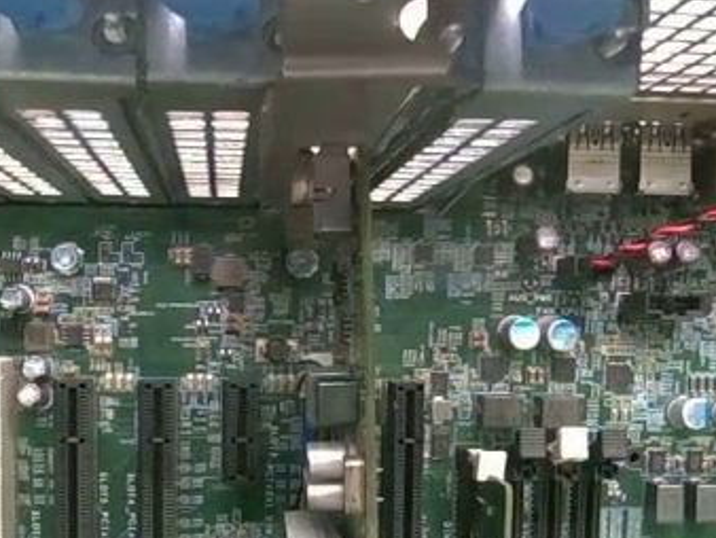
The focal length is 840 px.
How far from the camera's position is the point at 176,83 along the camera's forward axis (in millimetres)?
105

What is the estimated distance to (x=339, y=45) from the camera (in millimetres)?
105

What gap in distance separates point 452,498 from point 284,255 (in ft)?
0.25

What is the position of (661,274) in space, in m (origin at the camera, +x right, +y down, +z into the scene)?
(0.078, 0.002, 0.225)

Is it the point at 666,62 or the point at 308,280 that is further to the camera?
the point at 308,280

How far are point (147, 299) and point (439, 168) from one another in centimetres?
8.5

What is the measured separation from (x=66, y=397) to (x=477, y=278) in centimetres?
10.7

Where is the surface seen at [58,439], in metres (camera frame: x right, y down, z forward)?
(-0.074, 0.042, 0.197)

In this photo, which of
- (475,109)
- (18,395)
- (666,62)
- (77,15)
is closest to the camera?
(77,15)

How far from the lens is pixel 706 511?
219 millimetres

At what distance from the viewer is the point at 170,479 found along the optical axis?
0.20 m

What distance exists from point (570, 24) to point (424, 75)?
1.8cm

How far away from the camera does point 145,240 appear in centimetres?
20.7

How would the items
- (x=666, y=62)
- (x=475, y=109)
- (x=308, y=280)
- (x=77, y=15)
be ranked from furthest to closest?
(x=308, y=280) → (x=666, y=62) → (x=475, y=109) → (x=77, y=15)

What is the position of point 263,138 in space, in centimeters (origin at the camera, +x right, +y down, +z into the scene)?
(-1.5, -2.0, 13.4)

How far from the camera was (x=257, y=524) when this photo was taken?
0.677ft

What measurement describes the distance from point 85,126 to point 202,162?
1.29 inches

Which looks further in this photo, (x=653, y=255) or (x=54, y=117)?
(x=653, y=255)

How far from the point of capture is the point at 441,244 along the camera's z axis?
219 mm

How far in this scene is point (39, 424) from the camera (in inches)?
7.81

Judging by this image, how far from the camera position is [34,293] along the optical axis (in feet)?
0.66

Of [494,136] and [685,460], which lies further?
[685,460]

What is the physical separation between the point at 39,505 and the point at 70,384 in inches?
1.31
